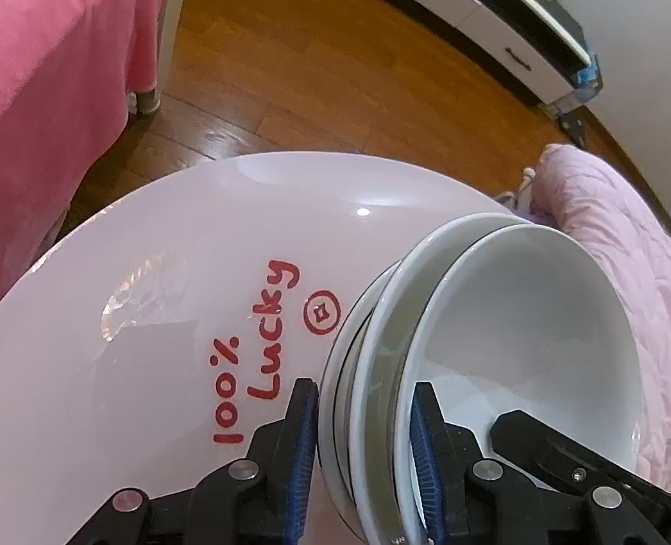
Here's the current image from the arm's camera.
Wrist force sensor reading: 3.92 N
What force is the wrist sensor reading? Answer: 3.92 N
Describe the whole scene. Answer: A black gripper holds white bowls tilted on their side over a glossy, pale round surface with red lettering on it. Around it are a wooden floor, pink fabric on the left and a pale pink quilted cover on the right. A white cabinet with drawers stands against the wall at the back.
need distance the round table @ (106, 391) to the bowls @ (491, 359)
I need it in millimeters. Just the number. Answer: 156
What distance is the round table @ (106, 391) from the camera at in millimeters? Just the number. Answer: 142
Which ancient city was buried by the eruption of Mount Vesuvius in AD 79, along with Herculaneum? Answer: Pompeii was buried by the eruption along with Herculaneum.
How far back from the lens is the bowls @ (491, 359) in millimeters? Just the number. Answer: 151
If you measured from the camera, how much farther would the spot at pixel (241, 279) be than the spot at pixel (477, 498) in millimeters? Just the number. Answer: 105
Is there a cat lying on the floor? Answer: No, there isn't.
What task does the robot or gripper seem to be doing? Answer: Gripping and moving white bowls
